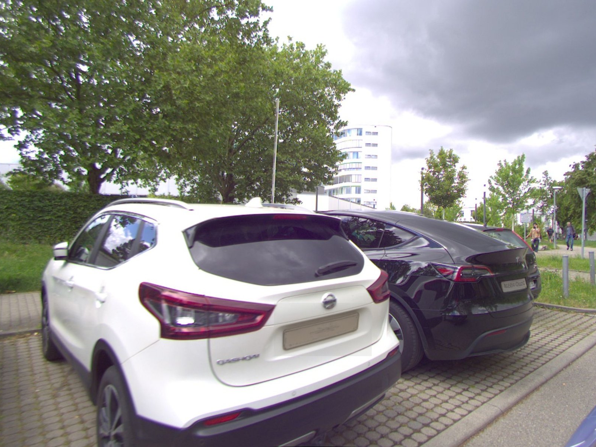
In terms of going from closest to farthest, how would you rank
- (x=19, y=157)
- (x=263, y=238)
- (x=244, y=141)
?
(x=263, y=238)
(x=19, y=157)
(x=244, y=141)

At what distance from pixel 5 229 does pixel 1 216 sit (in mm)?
355

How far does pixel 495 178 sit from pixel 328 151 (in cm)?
1259

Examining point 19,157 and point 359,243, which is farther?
point 19,157

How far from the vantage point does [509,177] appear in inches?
1000

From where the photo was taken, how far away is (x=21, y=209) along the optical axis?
36.1 feet

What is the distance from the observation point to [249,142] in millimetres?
24920

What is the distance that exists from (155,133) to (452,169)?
1441cm

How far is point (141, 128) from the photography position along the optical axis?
11.7 metres

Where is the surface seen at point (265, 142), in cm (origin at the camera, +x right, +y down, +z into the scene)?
(-210, -513, 2435)

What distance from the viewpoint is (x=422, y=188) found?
65.3 feet

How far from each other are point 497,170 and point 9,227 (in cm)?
2753

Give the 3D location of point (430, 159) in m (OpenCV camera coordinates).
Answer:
(7.07, -3.26, 19.33)

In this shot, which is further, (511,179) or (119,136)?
(511,179)

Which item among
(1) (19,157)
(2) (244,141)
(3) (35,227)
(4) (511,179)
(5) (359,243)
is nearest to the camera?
(5) (359,243)

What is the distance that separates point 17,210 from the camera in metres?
11.0

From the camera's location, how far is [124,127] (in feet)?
35.4

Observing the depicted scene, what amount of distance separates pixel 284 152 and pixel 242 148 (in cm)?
789

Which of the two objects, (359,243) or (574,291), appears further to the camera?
(574,291)

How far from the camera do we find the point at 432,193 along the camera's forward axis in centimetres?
1931

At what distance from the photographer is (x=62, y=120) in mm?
11223

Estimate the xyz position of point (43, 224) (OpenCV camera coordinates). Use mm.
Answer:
(-7420, 15, 11142)

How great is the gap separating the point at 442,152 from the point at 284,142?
30.6 ft
